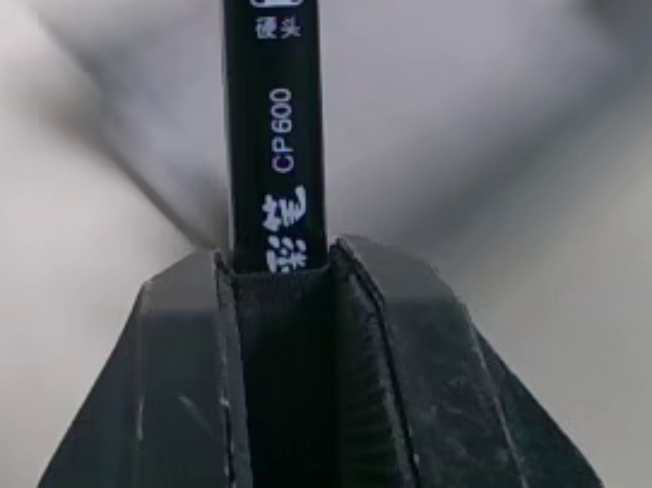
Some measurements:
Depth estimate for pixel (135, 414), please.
About 6.9 cm.
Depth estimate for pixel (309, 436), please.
About 9.2 cm.
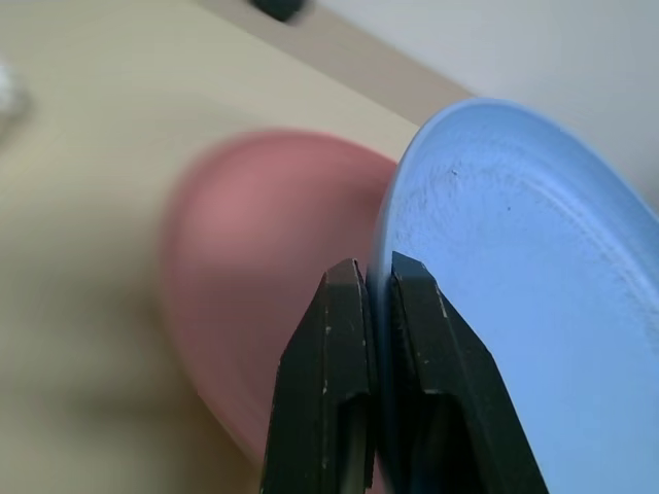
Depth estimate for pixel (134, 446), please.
About 12.3 cm.
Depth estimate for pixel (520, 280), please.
About 15.7 cm.
